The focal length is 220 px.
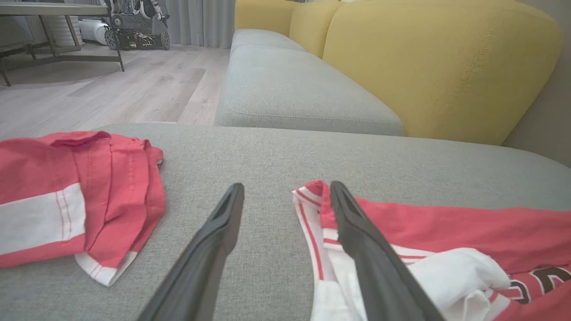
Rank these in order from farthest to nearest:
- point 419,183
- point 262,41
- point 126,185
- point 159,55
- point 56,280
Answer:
point 159,55
point 262,41
point 419,183
point 126,185
point 56,280

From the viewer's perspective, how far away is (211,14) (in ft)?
9.83

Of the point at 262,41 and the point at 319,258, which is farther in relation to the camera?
the point at 262,41

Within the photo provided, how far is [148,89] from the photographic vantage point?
4.912 feet

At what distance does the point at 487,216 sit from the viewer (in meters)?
0.23

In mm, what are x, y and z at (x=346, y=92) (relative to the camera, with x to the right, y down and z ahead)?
(200, -256, 710)

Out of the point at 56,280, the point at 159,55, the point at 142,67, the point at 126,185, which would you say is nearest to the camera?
the point at 56,280

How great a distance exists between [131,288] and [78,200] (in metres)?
0.09

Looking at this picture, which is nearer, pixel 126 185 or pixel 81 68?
pixel 126 185

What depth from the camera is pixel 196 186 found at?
0.813ft

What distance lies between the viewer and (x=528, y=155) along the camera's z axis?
48.6cm

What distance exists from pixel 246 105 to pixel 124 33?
2.85 metres

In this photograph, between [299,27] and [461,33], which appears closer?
[461,33]

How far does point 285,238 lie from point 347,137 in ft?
0.88

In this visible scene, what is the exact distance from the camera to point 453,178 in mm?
318

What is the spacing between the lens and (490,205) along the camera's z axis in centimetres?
27.6

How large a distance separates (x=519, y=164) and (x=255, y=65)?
2.769ft

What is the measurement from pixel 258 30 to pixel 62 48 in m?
1.97

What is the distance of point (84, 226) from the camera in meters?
0.17

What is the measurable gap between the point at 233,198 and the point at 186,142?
0.28m

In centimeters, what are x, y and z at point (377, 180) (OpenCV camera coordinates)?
(12.4, 1.4, 29.3)

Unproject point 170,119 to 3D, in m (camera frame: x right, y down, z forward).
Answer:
(-0.628, -0.276, 1.177)

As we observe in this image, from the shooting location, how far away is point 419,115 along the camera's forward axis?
0.66 meters
